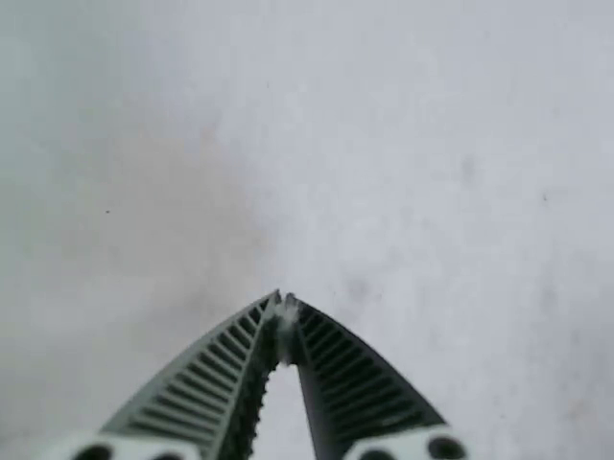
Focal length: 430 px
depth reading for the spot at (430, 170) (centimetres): 15.0
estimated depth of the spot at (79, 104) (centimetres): 14.3
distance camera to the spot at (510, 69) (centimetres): 15.1
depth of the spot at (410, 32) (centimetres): 15.0
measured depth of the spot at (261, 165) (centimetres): 14.7
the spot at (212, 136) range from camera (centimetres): 14.6
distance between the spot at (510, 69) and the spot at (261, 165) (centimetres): 9.3
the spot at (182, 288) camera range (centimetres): 14.5
